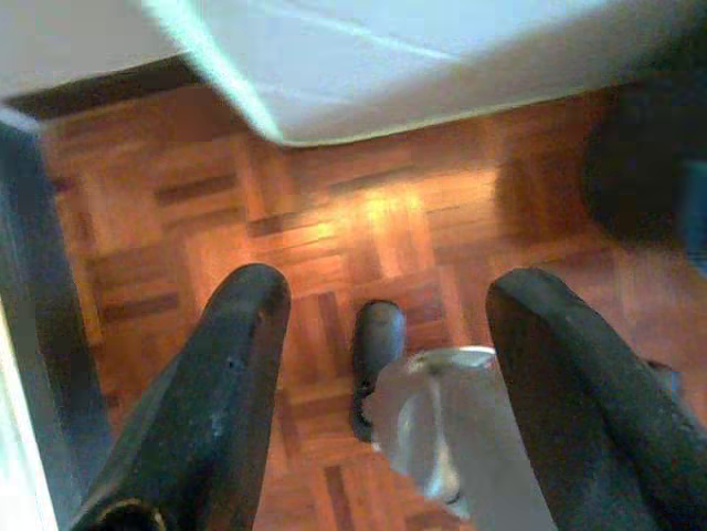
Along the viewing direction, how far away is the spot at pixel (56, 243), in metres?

Approximately 0.646 metres.

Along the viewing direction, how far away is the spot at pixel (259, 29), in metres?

Approximately 0.288 metres.

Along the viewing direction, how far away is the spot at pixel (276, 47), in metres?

Approximately 0.317 metres.

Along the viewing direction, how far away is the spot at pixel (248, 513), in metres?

Approximately 0.068 metres.

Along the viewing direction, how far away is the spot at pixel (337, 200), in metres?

Approximately 0.642 metres.

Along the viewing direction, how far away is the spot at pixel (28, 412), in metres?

Approximately 0.582 metres.

